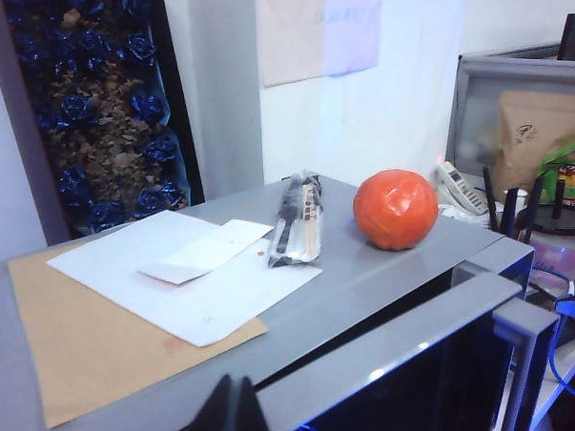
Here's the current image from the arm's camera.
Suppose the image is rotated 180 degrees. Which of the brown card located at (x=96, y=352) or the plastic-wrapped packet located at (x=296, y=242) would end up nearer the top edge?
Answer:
The brown card
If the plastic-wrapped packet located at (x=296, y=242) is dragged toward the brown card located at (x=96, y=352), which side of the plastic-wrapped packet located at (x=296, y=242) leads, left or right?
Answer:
Left
